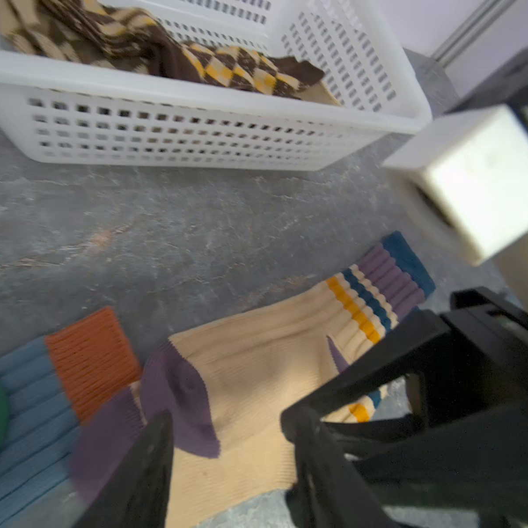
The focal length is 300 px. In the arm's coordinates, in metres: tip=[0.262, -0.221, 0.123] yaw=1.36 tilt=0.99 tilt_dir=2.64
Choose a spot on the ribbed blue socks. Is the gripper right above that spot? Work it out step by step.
Ribbed blue socks: pixel (22, 409)
Where the gripper would land: (157, 423)
Offset right in the picture: about -0.073 m
Offset up in the picture: about 0.007 m
Picture right, in the arm's axes = (cos(yaw), sin(yaw)) = (cos(1.36), sin(1.36)) = (0.209, 0.978)
Picture up, in the arm's axes = (-sin(yaw), cos(yaw)) = (-0.978, 0.209)
Move = offset right * picture right + offset up * picture up = -0.073 * (0.209, 0.978) + 0.007 * (-0.978, 0.209) = (-0.022, -0.070) m
Target = tip + move = (0.262, -0.221) + (-0.022, -0.070) = (0.240, -0.291) m
Distance to move = sqrt((-0.022)^2 + (-0.070)^2) = 0.073 m
Lined up (within 0.02 m)? 0.073 >= 0.02, so no
